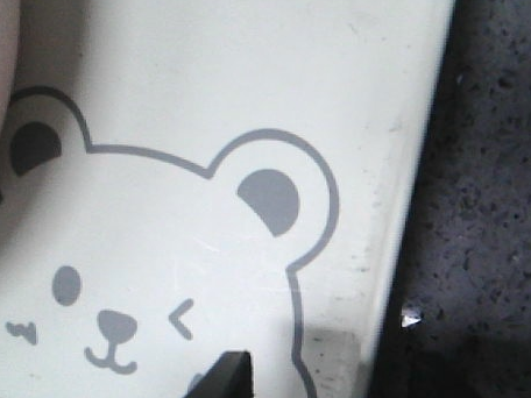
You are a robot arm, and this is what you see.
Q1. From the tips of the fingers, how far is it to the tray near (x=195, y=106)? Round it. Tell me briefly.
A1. The tray near (x=195, y=106) lies roughly 0.08 m from the fingertips.

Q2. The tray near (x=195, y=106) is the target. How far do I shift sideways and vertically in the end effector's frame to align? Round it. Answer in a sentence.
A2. It's 0.03 m to the left and 0.05 m up in the gripper's frame.

